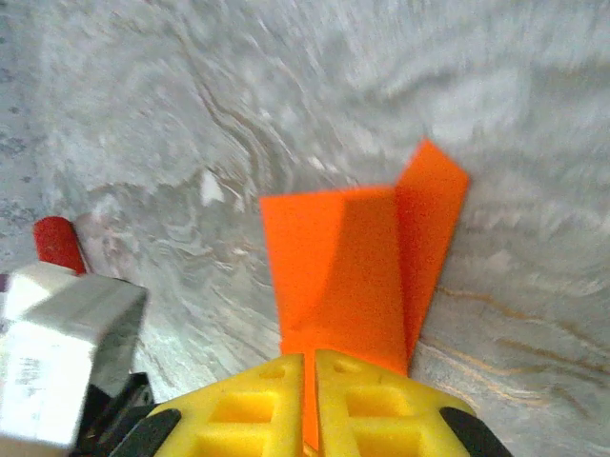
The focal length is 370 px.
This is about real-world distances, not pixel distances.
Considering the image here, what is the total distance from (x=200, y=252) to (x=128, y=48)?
14.9 cm

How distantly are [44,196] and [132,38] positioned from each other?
44.1 cm

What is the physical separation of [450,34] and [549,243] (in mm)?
55

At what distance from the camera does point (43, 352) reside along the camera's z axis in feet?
0.351

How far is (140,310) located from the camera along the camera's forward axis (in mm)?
140

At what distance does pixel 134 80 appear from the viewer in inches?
9.51

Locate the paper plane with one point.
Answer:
[353,258]

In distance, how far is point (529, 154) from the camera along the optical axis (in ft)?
0.271

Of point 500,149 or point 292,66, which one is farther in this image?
point 292,66

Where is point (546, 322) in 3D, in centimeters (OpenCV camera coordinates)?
(5.5, 2.2, 8.5)

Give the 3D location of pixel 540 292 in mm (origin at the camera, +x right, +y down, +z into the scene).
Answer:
(54, 15, 85)

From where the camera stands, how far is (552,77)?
77 millimetres

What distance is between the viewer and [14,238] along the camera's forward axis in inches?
23.12

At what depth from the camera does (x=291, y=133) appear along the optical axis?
13.9 cm

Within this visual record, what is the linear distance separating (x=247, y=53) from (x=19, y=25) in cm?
56.3

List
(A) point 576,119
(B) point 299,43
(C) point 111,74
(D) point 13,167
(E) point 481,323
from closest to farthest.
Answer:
1. (A) point 576,119
2. (E) point 481,323
3. (B) point 299,43
4. (C) point 111,74
5. (D) point 13,167

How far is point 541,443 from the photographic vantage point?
89mm
